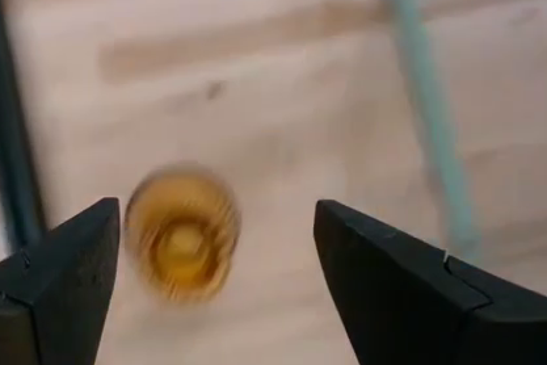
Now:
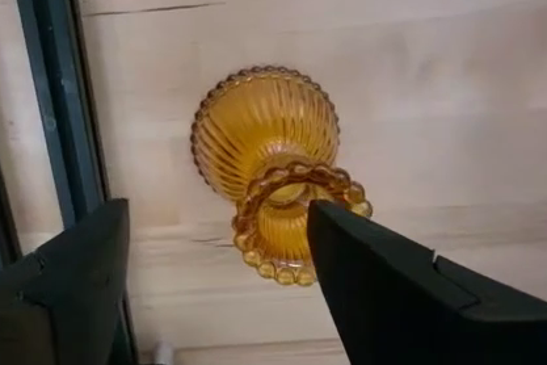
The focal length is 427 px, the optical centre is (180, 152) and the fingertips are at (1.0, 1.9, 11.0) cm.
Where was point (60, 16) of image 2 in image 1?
[18, 146]
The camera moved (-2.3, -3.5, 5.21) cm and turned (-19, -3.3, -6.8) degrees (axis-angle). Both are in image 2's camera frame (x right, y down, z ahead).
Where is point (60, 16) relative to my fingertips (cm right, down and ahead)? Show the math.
Same point in image 1: (18, 146)
Lens distortion: small
Without the rotation = (18, 146) rotated by (19, 3.3, 6.8) degrees = (46, -19)
Shift in y = -19 - 16 = -35 px
Pixels from centre = -19 - 152 = -171 px
Depth = (focal length * move down - pixels from centre * move ahead) / shift = (427 * (-3.5) - (-171) * 5.21) / (-35) = (-1494.5 - (-890.91)) / (-35) = -603.59 / (-35) = 17.2 cm
Right of the camera = (x - centre x) * depth / focal length = (60 - 180) * 17.2 / 427 = -4.8 cm
Down from the camera = (y - centre y) * depth / focal length = (16 - 152) * 17.2 / 427 = -5.5 cm
Offset = (right, down, depth) - fingertips = (-4.8, -5.5, 17.2) - (1.0, 1.9, 11.0) = (-5.8, -7.4, 6.2) cm
Is that point where the fingertips would close? no
